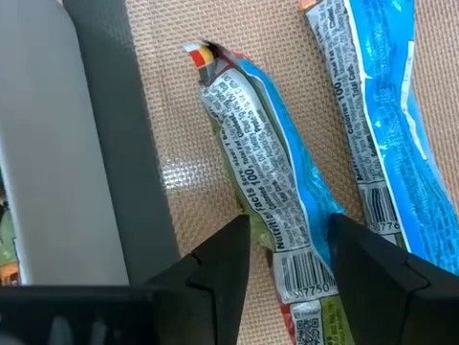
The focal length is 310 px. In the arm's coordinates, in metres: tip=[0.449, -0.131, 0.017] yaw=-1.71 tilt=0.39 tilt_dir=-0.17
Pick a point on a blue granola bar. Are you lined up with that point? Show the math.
Blue granola bar: at (271, 182)
Where the gripper would land: (292, 229)
Gap right in the image ~ -0.007 m
Gap up in the image ~ 0.016 m
Image right, in the arm's axes = (cos(yaw), sin(yaw)) = (cos(-1.71), sin(-1.71)) = (-0.139, -0.990)
Image up, in the arm's axes = (-sin(yaw), cos(yaw)) = (0.990, -0.139)
Move = gap right * image right + gap up * image up = -0.007 * (-0.139, -0.990) + 0.016 * (0.990, -0.139) = (0.017, 0.005) m
New position = tip + move = (0.449, -0.131) + (0.017, 0.005) = (0.466, -0.126) m
Distance to move = sqrt(0.017**2 + 0.005**2) = 0.018 m
Lined up (within 0.02 m)? 0.018 < 0.02, so yes
